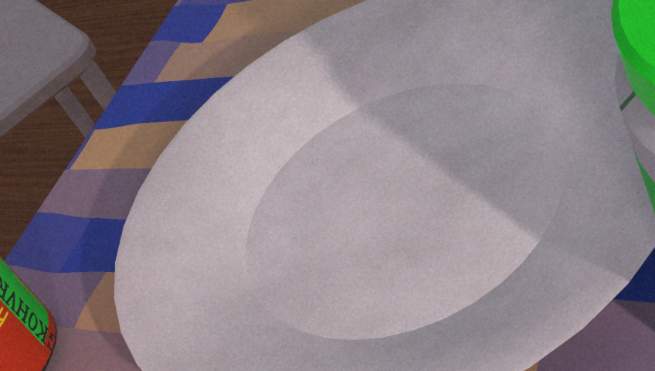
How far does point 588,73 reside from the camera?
372 millimetres

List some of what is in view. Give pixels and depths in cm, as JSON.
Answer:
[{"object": "plate", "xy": [392, 198], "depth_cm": 38.0}]

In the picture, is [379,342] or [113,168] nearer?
[379,342]

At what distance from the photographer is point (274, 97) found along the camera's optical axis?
0.43 m

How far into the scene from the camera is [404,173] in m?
0.39

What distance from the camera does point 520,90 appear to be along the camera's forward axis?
1.280 ft

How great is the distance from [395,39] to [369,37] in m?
0.01

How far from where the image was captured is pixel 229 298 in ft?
1.23

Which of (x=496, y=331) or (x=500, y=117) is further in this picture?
(x=500, y=117)

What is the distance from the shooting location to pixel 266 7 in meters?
0.50

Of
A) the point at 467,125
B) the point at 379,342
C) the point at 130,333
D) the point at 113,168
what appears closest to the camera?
the point at 379,342

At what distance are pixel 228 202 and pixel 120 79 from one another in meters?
2.00

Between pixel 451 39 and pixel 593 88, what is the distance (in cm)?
6.6

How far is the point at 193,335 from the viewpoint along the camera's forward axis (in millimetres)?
360

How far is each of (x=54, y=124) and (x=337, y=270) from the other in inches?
81.00

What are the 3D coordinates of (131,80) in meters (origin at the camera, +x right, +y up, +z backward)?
(-0.086, 0.046, -0.508)

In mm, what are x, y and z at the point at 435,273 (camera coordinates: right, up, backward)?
(33, -26, -349)

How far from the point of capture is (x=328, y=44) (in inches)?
17.20
